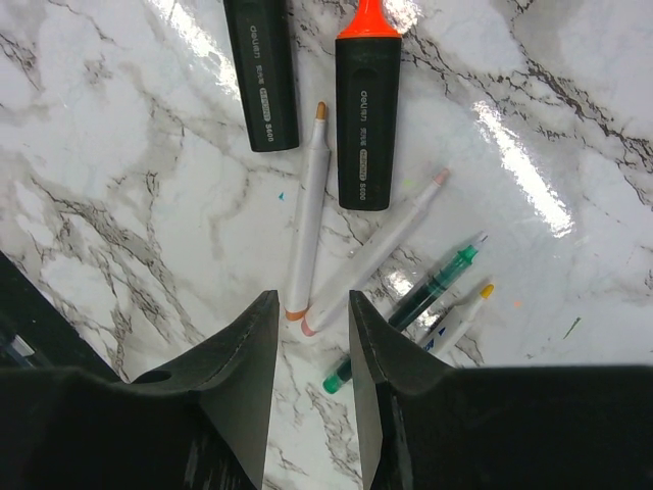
the thin green pen lateral side relative to the gripper = right
the thin green pen depth along approach from the jaw tips (cm) = 2.9
forward TCP travel left to the orange highlighter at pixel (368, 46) (cm) = 8.3
the orange highlighter sideways correction (cm; count right as positive) = +2.3
